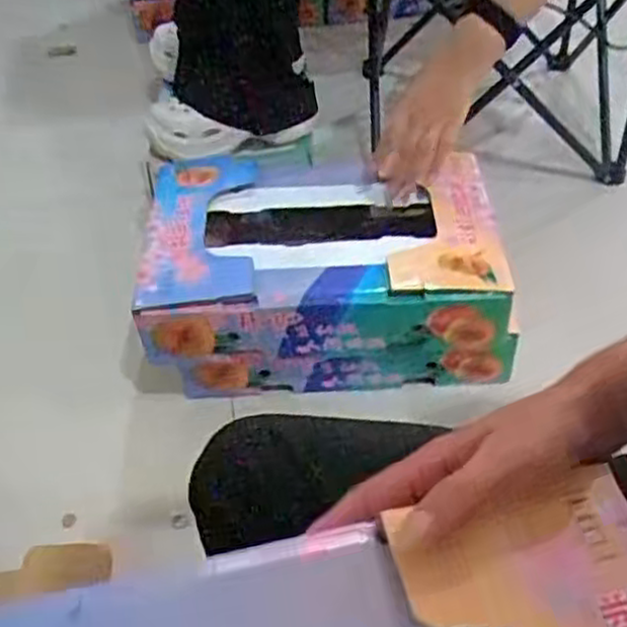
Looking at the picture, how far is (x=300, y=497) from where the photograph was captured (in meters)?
0.631

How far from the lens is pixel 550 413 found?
1.270ft

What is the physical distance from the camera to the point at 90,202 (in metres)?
1.221

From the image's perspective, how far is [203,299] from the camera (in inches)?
31.53

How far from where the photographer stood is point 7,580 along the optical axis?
2.320ft

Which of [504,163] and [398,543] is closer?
[398,543]

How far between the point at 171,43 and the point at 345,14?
352mm

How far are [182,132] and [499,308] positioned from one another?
557 millimetres

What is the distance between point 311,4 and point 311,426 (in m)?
0.997

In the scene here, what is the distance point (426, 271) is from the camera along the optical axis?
81.3 cm

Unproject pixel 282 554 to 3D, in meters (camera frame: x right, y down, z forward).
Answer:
(-0.015, 0.117, 0.378)

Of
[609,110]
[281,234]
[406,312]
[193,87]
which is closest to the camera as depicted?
[406,312]

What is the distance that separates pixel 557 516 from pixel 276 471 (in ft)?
0.963

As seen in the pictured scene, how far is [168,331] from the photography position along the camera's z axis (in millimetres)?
820

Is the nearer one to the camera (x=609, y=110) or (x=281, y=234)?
(x=281, y=234)

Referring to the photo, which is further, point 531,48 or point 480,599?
point 531,48

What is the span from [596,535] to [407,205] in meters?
0.579

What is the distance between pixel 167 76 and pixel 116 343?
0.505 metres

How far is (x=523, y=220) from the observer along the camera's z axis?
120.0 centimetres

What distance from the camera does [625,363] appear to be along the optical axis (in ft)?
1.361

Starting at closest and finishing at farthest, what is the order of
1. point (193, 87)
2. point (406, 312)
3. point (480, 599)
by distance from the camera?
point (480, 599) → point (406, 312) → point (193, 87)

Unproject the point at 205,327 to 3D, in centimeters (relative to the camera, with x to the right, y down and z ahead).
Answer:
(-11.4, 1.4, 81.1)

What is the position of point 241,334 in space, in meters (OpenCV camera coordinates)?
(-0.077, 0.022, 0.827)
